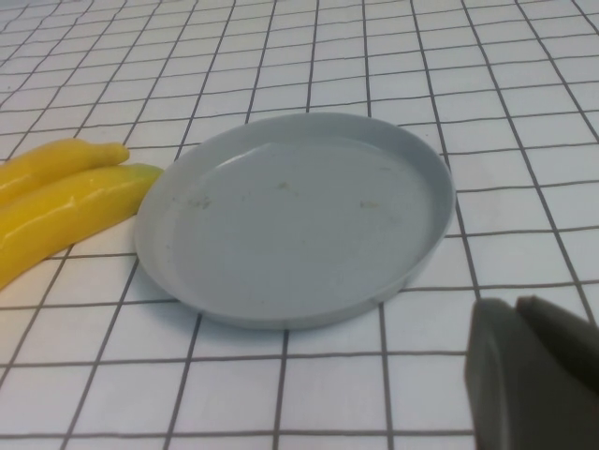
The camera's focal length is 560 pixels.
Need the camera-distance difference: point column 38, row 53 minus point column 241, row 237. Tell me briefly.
By about 23.8 centimeters.
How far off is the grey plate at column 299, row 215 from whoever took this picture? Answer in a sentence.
It's 34.4 centimeters away.
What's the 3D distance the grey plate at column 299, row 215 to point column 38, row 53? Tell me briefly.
roughly 38.5 centimeters
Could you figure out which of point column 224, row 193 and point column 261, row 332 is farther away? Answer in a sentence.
I'd go with point column 224, row 193.
